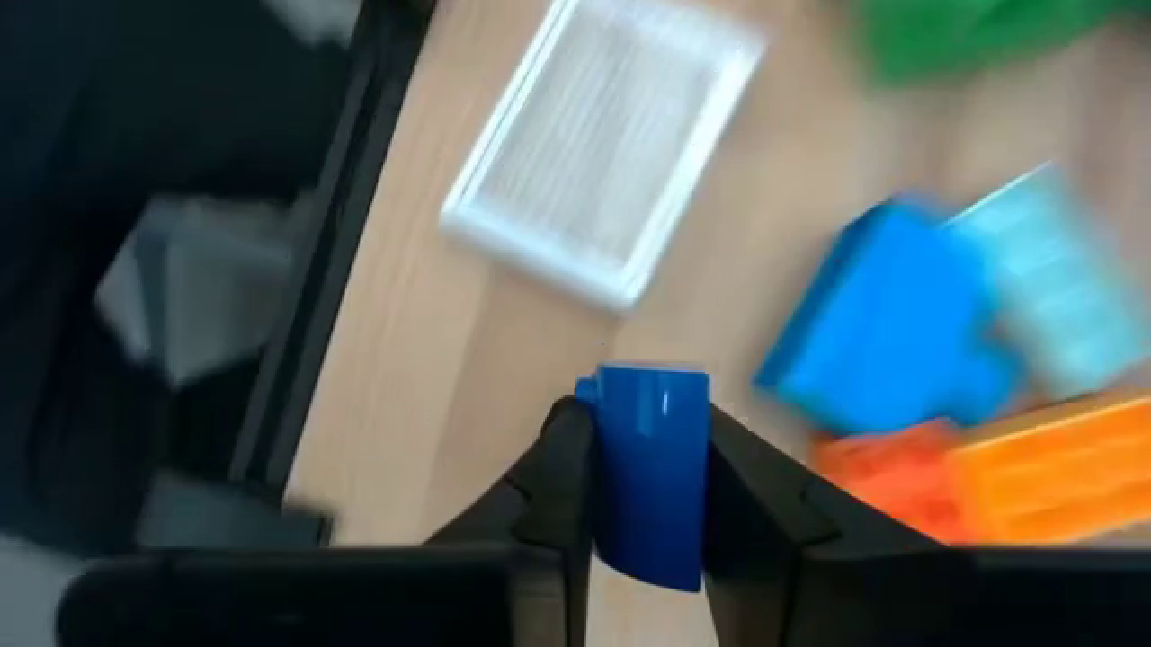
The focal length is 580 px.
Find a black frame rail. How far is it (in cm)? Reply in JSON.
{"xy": [308, 308], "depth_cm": 18.9}
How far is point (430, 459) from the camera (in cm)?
18.4
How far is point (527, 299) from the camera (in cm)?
18.7
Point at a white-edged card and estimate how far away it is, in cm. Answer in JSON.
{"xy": [603, 139], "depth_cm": 17.2}
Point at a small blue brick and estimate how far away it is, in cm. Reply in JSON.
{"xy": [650, 471], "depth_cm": 8.2}
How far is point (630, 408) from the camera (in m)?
0.09
